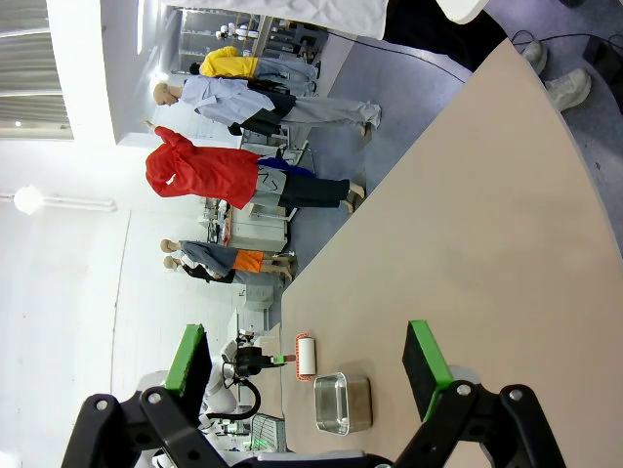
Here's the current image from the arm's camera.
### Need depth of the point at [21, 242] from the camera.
3.97 m.

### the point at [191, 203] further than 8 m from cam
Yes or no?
No.

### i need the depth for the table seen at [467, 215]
0.45 m.

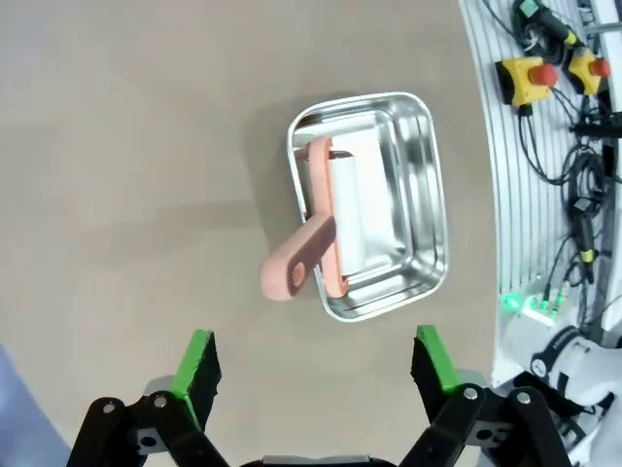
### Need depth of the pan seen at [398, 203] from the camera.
0.35 m.

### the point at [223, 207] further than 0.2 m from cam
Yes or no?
Yes.

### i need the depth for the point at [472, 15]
0.47 m.

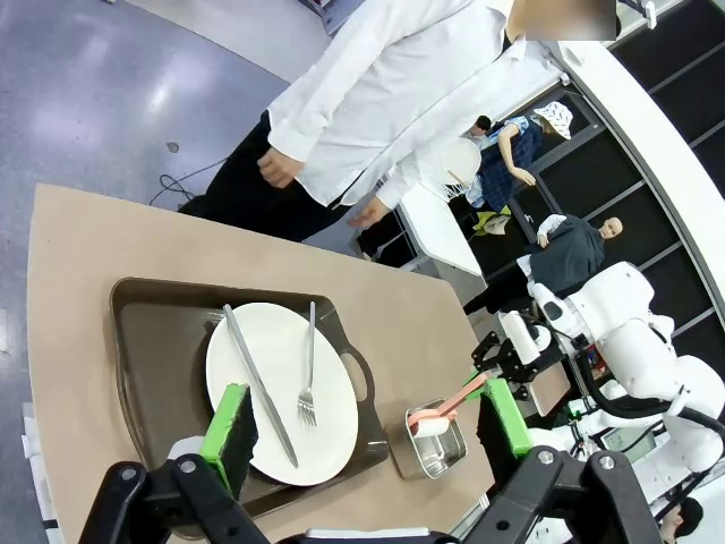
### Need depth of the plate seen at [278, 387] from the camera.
0.52 m.

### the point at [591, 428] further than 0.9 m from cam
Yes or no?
Yes.

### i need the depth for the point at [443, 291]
1.22 m.

